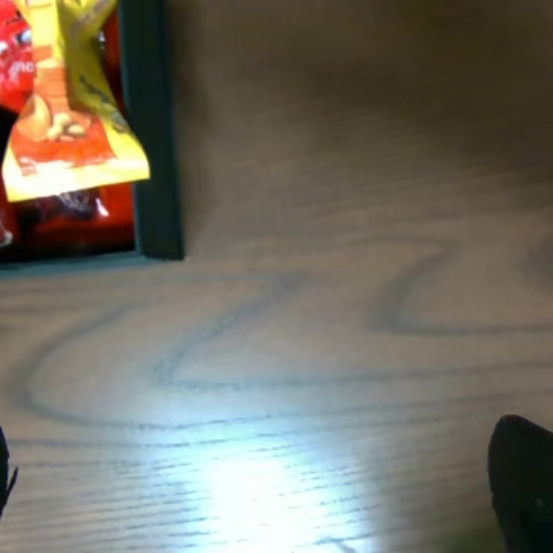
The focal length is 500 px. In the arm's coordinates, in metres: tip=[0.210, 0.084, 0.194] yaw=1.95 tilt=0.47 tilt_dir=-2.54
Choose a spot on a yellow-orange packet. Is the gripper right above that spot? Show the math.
Yellow-orange packet: pixel (72, 146)
Where the gripper would land: (282, 342)
Offset right in the image ≈ -0.083 m
Offset up in the image ≈ 0.091 m
Image right, in the arm's axes = (cos(yaw), sin(yaw)) = (cos(1.95), sin(1.95)) = (-0.370, 0.929)
Image up, in the arm's axes = (-sin(yaw), cos(yaw)) = (-0.929, -0.370)
Move = offset right × image right + offset up × image up = -0.083 × (-0.370, 0.929) + 0.091 × (-0.929, -0.370) = (-0.054, -0.111) m
Target = tip + move = (0.210, 0.084) + (-0.054, -0.111) = (0.156, -0.027) m
Distance to move = √((-0.054)² + (-0.111)²) = 0.123 m
Lined up (within 0.02 m)? 0.123 ≥ 0.02, so no
